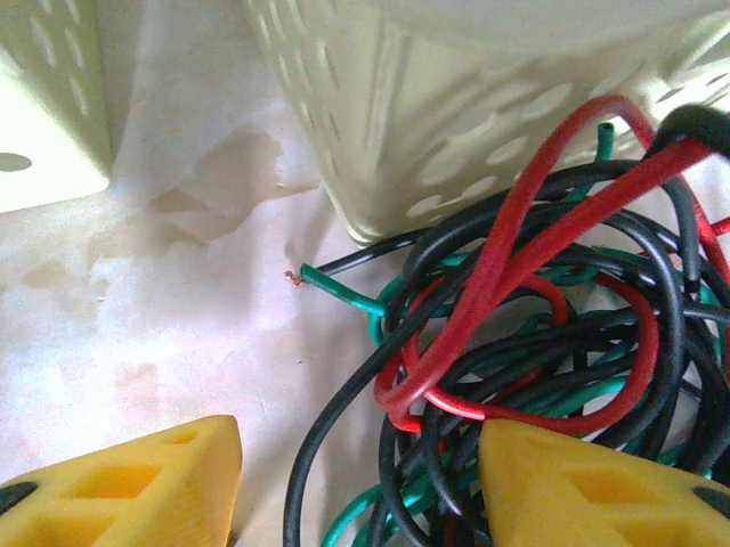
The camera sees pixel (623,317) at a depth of 10 centimeters.
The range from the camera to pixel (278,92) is 14 centimeters.
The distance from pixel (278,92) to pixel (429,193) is 7 centimeters.
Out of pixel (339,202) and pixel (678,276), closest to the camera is pixel (678,276).
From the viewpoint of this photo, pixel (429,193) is 10 centimeters away.
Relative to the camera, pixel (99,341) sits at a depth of 11 centimeters.
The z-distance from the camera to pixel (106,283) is 12 centimeters.
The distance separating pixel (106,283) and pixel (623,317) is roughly 12 centimeters.
